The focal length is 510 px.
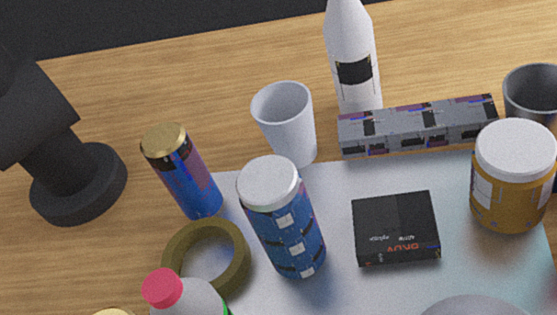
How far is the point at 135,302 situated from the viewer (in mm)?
599

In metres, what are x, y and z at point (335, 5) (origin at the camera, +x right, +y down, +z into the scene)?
(0.064, -0.172, 0.574)

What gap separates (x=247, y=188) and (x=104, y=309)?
0.536 feet

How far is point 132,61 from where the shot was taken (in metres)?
0.93

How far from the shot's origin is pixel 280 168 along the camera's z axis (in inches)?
18.76

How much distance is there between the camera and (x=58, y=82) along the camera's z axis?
0.94 metres

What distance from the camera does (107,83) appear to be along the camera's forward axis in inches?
35.45

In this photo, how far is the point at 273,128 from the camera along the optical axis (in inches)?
23.48

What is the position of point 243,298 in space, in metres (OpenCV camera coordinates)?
(-0.039, 0.156, 0.565)

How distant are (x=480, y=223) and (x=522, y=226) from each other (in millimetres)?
46

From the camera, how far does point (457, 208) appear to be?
569mm

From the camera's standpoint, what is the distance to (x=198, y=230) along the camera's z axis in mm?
617

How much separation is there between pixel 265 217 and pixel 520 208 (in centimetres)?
25.3

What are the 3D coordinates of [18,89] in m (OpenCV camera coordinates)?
(-0.286, -0.075, 0.584)

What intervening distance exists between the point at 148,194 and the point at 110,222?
6.0 cm

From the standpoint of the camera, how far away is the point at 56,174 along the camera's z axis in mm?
660
